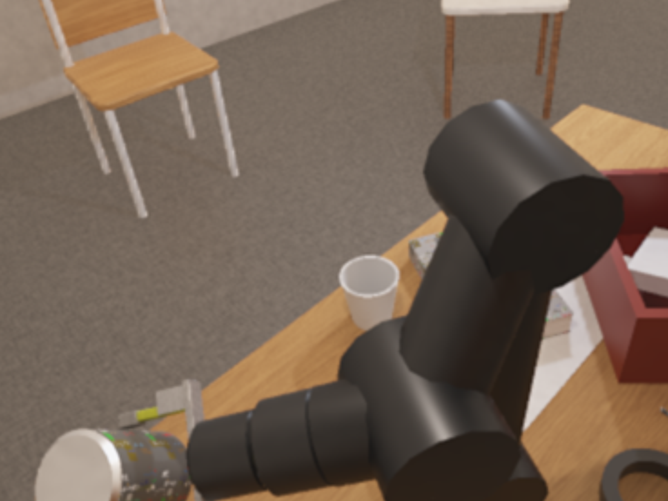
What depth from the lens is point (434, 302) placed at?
17.01 inches

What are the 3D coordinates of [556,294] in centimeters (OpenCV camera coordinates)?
(30.7, 6.0, 92.7)

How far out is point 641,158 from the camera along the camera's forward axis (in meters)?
1.215

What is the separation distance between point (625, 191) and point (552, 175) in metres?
0.692

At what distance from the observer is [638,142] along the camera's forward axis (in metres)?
1.256

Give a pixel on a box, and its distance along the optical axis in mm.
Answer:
(667,262), 902 mm

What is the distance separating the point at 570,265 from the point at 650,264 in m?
0.538

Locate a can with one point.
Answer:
(111, 481)

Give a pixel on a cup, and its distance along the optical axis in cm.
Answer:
(369, 280), 97.1 cm

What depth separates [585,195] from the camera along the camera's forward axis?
396 mm

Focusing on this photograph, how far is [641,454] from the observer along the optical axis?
753 millimetres

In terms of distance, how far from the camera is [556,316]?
897 mm

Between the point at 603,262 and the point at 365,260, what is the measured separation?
0.319 m

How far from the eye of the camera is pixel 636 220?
1037 mm

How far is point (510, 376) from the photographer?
0.519m

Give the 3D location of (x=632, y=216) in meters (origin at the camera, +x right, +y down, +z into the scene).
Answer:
(0.460, -0.053, 1.033)

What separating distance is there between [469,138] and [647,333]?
1.572 ft
